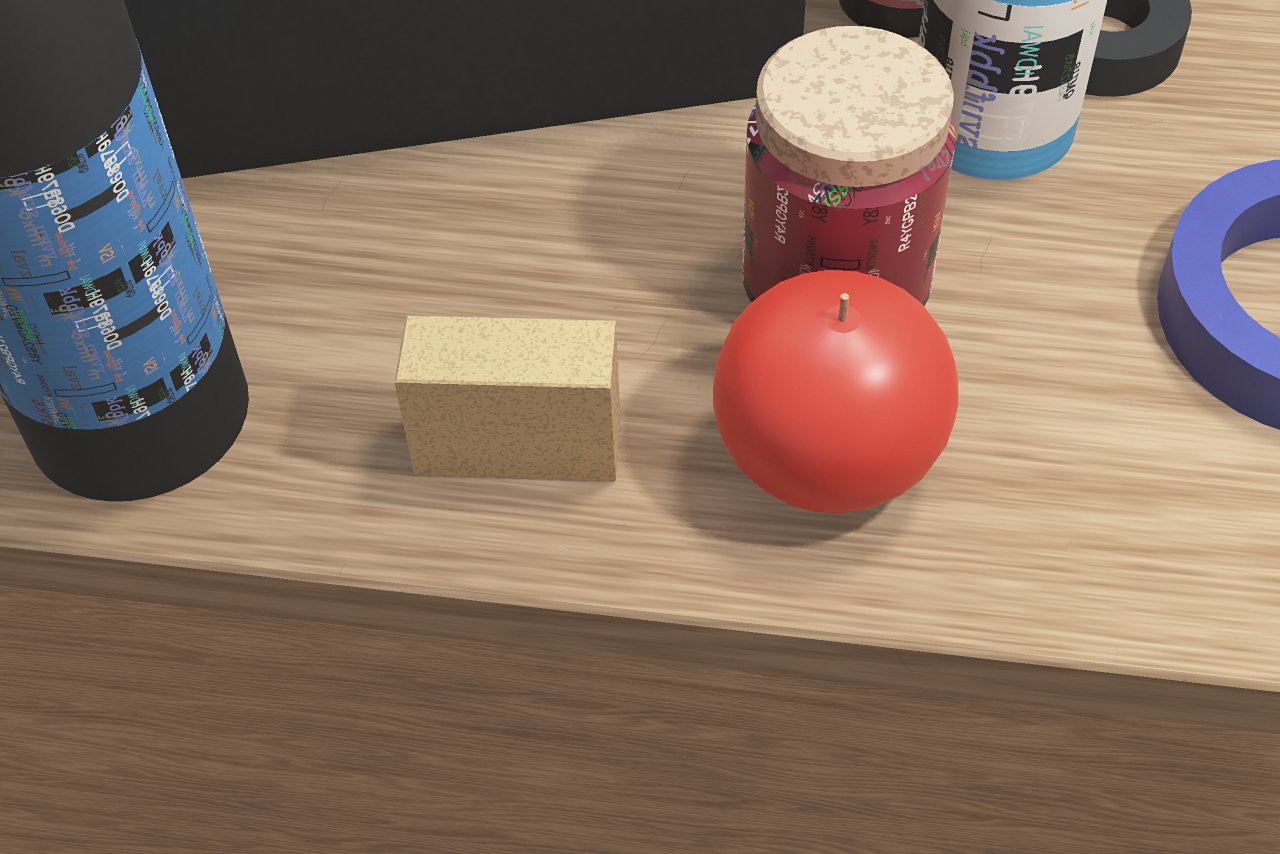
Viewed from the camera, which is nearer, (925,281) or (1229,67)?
(925,281)

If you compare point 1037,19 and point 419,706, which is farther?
point 419,706

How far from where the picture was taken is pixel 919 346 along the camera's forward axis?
1.767 feet

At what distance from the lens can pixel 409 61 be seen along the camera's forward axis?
2.147ft

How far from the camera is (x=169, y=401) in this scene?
0.563m

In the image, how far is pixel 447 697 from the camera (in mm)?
1453

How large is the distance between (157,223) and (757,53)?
261 mm

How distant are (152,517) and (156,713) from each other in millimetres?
918

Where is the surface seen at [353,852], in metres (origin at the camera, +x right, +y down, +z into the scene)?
(-0.221, 0.328, 1.374)

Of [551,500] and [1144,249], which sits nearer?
[551,500]

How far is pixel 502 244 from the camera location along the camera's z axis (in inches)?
25.82

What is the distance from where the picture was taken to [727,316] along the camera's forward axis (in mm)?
633

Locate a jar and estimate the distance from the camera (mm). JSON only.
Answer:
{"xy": [847, 161], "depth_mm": 549}

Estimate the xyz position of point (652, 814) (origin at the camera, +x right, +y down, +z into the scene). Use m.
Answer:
(0.010, 0.302, 1.388)

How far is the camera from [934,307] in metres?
0.633

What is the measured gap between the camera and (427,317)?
568mm

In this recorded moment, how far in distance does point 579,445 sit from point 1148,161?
0.257 m

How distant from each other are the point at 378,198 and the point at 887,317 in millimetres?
224
